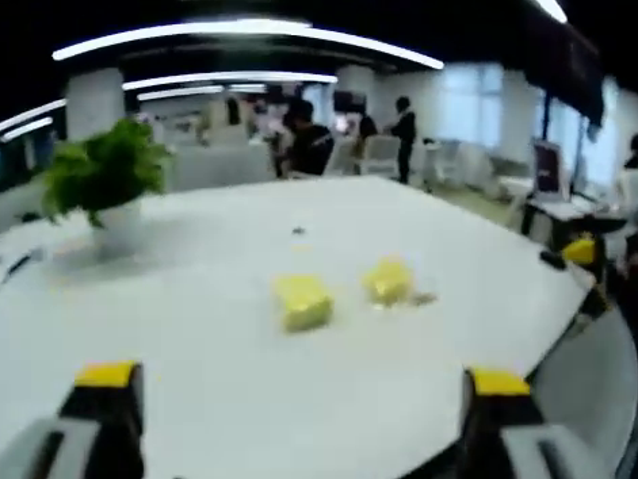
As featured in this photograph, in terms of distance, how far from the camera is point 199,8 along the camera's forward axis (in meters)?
2.448

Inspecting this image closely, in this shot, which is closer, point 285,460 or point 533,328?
point 285,460

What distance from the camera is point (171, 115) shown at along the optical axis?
445.4 cm

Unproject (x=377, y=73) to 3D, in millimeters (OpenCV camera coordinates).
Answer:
(1330, -3635, 5400)

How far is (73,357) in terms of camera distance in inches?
10.41

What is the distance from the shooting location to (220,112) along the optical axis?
7.794 feet

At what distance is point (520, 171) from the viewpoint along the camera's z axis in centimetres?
330.1

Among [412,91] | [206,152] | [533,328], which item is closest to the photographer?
[533,328]

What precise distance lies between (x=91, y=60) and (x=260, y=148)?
4.470m

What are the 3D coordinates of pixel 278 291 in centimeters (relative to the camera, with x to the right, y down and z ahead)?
(-5.9, 7.7, 40.8)

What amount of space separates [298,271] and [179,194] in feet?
2.523

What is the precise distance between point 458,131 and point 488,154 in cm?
75.5

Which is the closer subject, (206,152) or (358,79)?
(206,152)

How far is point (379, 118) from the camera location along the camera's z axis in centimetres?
564.0

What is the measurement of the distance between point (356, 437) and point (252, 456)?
105 mm

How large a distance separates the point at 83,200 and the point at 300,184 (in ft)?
2.883

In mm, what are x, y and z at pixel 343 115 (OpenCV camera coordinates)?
(340, -1642, 3518)

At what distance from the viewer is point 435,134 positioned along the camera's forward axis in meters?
4.605

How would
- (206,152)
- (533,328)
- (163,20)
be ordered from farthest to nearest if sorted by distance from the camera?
(163,20) > (206,152) > (533,328)

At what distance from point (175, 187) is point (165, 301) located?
35.45 inches

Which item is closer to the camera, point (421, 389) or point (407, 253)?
point (421, 389)

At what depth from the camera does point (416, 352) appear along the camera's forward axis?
0.350m

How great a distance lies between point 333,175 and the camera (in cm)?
226.7
